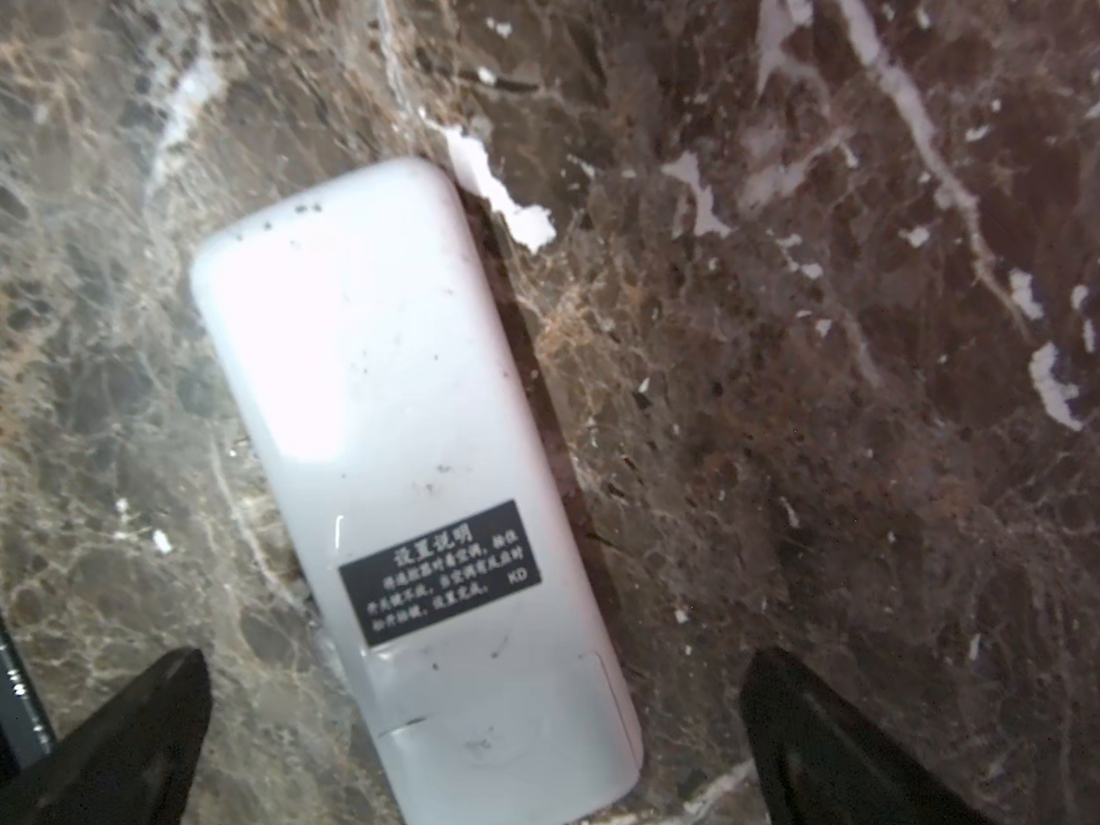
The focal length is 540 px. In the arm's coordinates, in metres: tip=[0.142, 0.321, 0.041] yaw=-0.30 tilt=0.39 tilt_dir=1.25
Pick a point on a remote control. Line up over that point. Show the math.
Remote control: pixel (416, 417)
Where the gripper would land: (464, 639)
Offset right in the image ≈ -0.009 m
Offset up in the image ≈ 0.042 m
Image right, in the arm's axes = (cos(yaw), sin(yaw)) = (cos(-0.30), sin(-0.30)) = (0.955, -0.296)
Image up, in the arm's axes = (-sin(yaw), cos(yaw)) = (0.296, 0.955)
Move = offset right · image right + offset up · image up = -0.009 · (0.955, -0.296) + 0.042 · (0.296, 0.955) = (0.004, 0.043) m
Goal = tip + move = (0.142, 0.321) + (0.004, 0.043) = (0.146, 0.364) m
Length of the move = √(0.004² + 0.043²) = 0.043 m
Lined up to begin with (within 0.02 m)? 0.043 ≥ 0.02, so no
